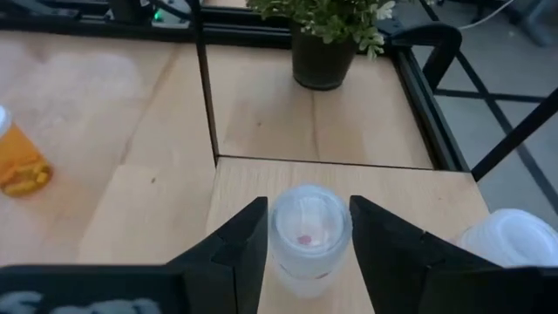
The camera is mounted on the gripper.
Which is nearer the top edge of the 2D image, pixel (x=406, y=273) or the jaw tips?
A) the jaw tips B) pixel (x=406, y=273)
A
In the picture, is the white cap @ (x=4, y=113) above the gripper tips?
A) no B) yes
B
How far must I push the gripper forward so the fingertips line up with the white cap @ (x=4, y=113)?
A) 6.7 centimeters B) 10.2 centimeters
B
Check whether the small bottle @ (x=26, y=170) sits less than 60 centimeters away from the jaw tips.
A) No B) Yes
B
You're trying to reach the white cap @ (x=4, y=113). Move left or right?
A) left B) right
A
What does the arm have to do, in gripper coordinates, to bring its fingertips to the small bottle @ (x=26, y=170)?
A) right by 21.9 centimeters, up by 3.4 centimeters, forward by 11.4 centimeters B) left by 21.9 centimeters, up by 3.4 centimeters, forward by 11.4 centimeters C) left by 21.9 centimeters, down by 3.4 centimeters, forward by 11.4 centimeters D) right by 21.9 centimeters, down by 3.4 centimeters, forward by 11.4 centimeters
C
